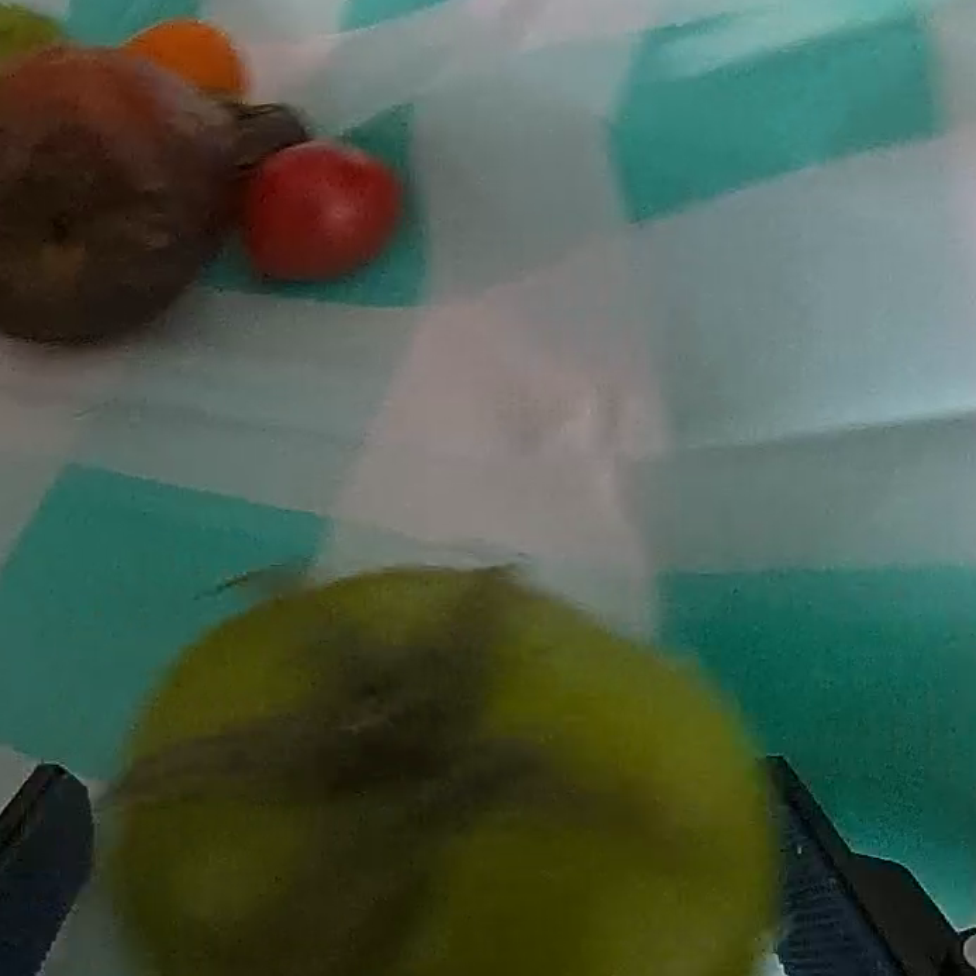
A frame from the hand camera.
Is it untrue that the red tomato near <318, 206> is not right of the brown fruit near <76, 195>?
yes
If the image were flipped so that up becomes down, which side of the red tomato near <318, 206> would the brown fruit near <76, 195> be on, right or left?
left
